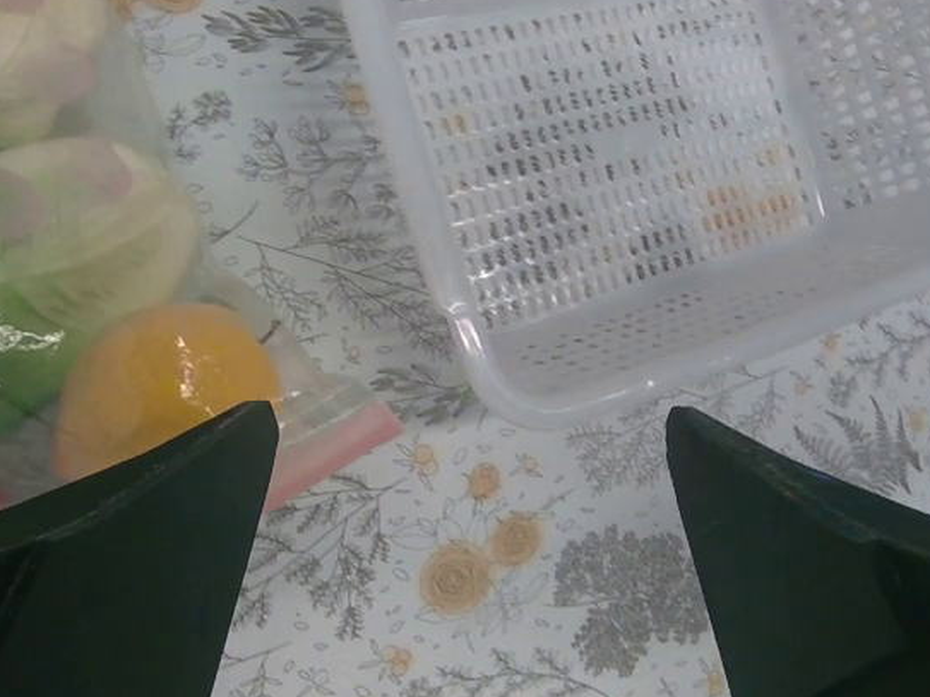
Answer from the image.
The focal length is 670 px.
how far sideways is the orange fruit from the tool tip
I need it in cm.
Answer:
left: 10.2 cm
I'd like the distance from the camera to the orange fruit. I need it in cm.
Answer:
about 23.0 cm
